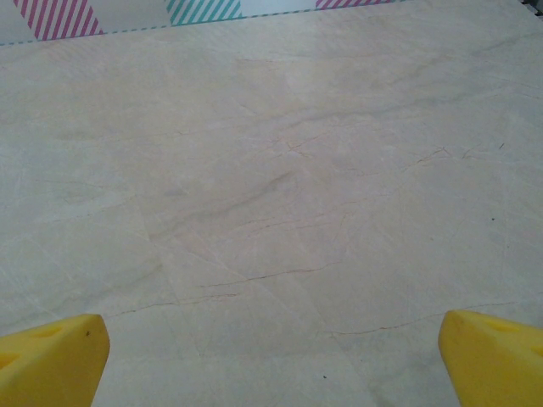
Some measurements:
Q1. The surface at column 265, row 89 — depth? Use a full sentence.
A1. Along the camera's viewing axis, the surface at column 265, row 89 is 27.9 centimeters out.

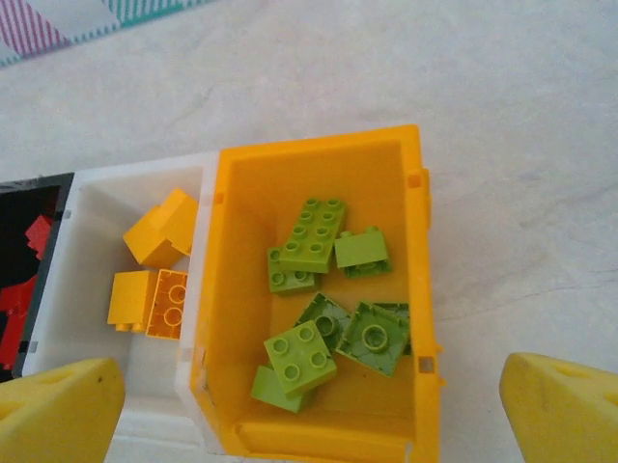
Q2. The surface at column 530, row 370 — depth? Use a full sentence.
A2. Along the camera's viewing axis, the surface at column 530, row 370 is 8.1 centimeters out.

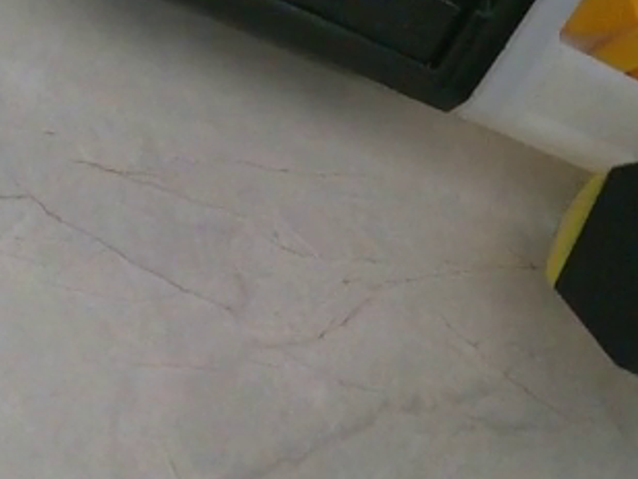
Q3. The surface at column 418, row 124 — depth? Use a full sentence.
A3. Along the camera's viewing axis, the surface at column 418, row 124 is 26.6 centimeters out.

